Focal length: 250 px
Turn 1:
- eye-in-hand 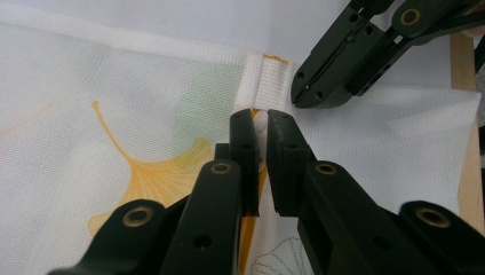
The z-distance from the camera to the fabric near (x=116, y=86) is 11.5 centimeters.
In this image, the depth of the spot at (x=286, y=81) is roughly 11.6 centimeters.
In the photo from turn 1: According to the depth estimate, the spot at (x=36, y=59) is 11.6 centimeters from the camera.
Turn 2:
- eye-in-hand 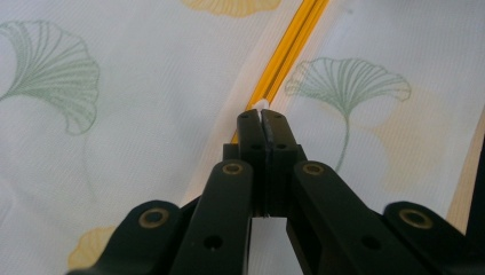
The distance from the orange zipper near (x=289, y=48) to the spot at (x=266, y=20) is 2.0 centimeters.
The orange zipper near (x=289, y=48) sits 12.5 centimeters from the camera.
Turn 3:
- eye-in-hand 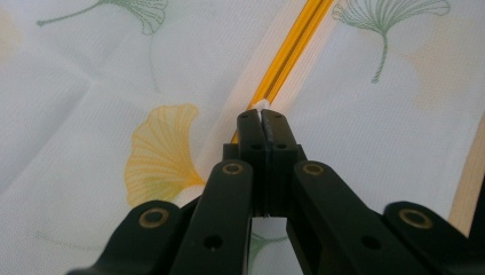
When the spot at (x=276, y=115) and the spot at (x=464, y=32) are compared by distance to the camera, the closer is the spot at (x=276, y=115).
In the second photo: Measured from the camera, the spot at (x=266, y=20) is 12.7 centimeters away.
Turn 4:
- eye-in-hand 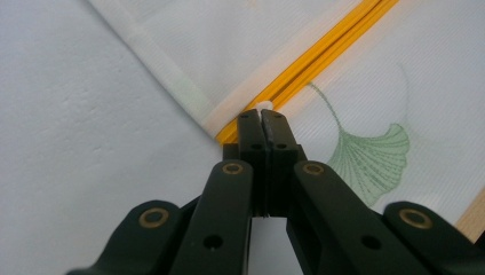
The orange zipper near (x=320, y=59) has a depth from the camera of 12.5 centimeters.
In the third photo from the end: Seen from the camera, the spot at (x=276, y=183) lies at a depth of 8.0 centimeters.
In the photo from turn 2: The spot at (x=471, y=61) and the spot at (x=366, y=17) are 6.4 centimeters apart.
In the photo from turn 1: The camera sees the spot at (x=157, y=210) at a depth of 6.1 centimeters.
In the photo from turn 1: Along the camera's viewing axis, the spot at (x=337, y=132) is 11.5 centimeters out.
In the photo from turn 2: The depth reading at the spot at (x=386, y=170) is 11.9 centimeters.
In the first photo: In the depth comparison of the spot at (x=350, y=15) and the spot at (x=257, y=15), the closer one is the spot at (x=350, y=15).
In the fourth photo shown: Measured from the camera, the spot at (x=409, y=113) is 12.6 centimeters away.
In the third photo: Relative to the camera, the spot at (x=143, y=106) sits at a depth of 11.3 centimeters.
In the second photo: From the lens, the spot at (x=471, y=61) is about 13.7 centimeters away.
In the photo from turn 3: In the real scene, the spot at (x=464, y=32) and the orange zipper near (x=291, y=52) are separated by 10.2 centimeters, point to point.
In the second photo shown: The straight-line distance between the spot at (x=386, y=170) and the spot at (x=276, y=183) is 7.0 centimeters.
